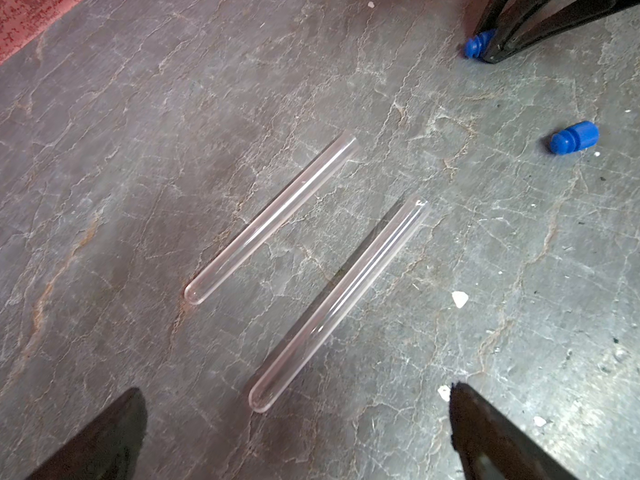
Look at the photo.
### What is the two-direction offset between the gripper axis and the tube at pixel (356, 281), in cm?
Right 3.6 cm, down 2.6 cm.

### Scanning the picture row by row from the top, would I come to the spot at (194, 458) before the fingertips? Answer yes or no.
No.

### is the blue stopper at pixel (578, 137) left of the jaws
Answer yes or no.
No.

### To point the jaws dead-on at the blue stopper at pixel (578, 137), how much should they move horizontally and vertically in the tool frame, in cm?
Right 17.0 cm, up 5.0 cm.

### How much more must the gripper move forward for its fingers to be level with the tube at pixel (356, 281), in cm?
9.3 cm.

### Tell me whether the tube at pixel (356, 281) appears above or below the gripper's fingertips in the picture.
Above.

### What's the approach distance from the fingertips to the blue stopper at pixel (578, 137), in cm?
12.7 cm.

